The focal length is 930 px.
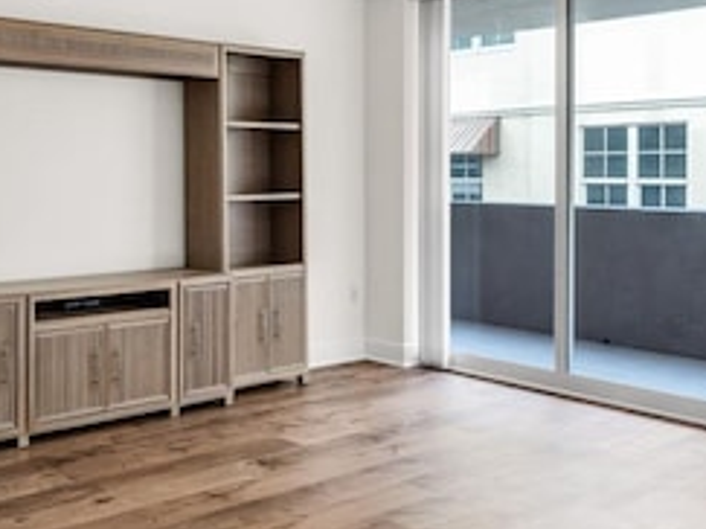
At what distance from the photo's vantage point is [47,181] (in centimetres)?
478

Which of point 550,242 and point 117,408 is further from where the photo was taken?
point 550,242

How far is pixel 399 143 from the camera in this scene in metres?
6.33

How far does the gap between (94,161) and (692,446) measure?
3.26 metres

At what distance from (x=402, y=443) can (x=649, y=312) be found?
180 centimetres

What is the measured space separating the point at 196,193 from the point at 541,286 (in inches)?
86.4

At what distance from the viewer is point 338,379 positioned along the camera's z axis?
600 cm

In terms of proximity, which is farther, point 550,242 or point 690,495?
point 550,242

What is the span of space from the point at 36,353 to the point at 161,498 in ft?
3.42

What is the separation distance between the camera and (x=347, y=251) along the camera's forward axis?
255 inches

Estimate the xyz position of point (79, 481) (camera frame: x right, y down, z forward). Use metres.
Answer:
(-1.14, 0.90, 3.88)

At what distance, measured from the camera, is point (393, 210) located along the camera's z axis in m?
6.40

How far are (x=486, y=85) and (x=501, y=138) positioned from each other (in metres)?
0.35

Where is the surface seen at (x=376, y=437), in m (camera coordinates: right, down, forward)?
(0.08, 0.81, 4.74)

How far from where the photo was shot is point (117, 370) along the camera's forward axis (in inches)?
183

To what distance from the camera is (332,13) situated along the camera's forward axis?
6217 mm

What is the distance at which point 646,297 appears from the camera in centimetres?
563

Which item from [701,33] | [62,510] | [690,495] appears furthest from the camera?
[701,33]

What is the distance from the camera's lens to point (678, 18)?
526 centimetres

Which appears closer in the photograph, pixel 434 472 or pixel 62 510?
pixel 62 510

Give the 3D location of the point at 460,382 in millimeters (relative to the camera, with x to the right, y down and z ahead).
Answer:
(607, 688, 6042)

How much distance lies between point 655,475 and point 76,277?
2.85m

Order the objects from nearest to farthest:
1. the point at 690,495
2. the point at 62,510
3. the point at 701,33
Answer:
the point at 62,510 → the point at 690,495 → the point at 701,33
